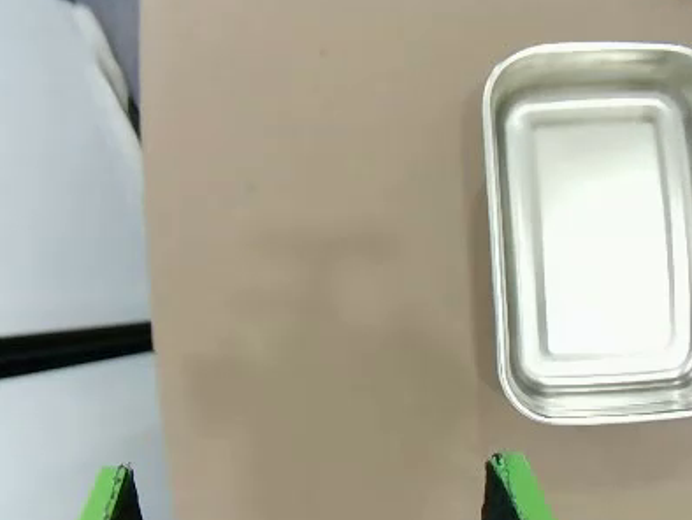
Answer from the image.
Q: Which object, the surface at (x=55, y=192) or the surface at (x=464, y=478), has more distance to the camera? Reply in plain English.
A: The more distant is the surface at (x=55, y=192).
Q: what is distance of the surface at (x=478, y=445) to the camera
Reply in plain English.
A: Depth: 347 mm.
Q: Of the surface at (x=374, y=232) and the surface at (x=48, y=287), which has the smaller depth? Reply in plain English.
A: The surface at (x=374, y=232) is in front.
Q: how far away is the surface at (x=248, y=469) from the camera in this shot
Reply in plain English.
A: I'd estimate 378 mm.
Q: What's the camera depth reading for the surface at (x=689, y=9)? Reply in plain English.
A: Approximately 326 mm.
